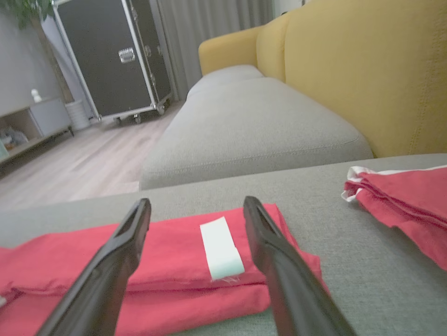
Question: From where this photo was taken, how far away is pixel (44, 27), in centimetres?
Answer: The camera is 264.6 centimetres from pixel (44, 27).

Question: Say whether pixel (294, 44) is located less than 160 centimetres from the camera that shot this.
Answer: yes

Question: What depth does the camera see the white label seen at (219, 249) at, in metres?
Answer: 0.187 metres.

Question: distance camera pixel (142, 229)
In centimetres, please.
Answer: 8.9 centimetres, roughly.

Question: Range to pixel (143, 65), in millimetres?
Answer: It's 2319 millimetres away.

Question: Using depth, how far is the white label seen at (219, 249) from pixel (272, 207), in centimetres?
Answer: I'd say 8.1 centimetres.

